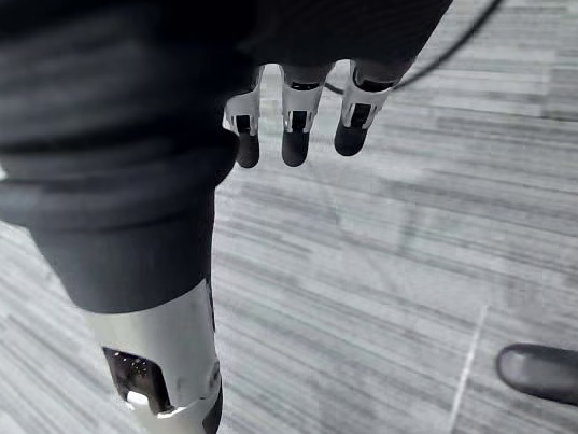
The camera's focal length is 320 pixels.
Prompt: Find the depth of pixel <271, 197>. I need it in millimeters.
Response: 661

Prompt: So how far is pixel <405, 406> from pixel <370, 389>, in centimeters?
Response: 5

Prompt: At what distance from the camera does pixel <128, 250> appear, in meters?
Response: 0.05

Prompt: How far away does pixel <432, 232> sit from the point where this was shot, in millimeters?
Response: 549

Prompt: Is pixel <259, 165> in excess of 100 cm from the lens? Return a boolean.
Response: False

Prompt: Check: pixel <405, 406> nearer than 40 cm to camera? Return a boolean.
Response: False

